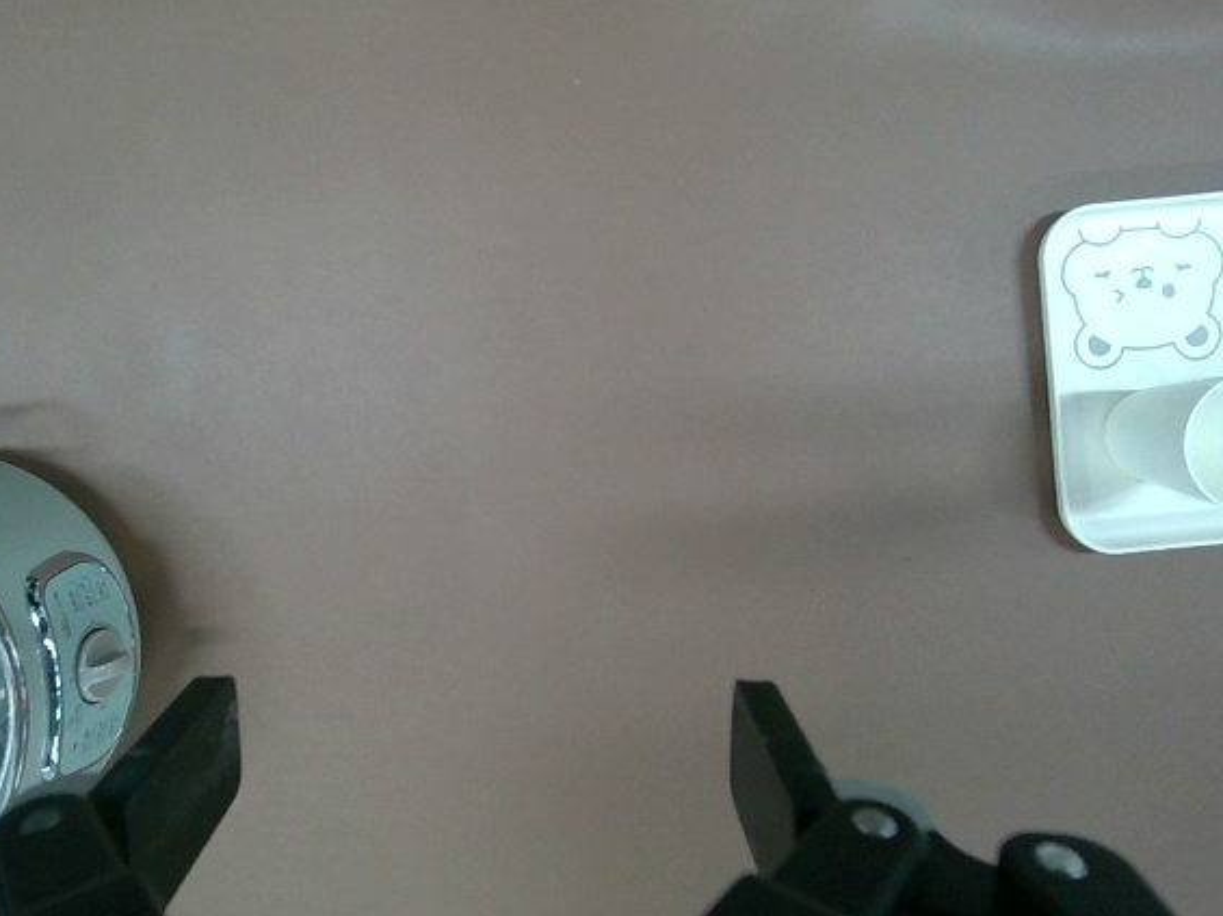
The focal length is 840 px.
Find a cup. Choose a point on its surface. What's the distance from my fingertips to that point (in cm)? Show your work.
Where the fingertips would meet: pixel (484, 725), depth ≈ 16.4 cm
Cup: pixel (1163, 429), depth ≈ 46.9 cm
Ahead = object depth - fingertip depth = 46.9 - 16.4 = 30.5 cm
Right of the fingertips ≈ 36.4 cm
Down from the fingertips ≈ -5.0 cm
Distance = √(ahead² + right² + down²) = √(30.5² + 36.4² + (-5.0)²) = 47.8 cm
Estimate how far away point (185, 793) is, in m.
0.129
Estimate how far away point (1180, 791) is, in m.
0.539
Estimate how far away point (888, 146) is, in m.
0.535
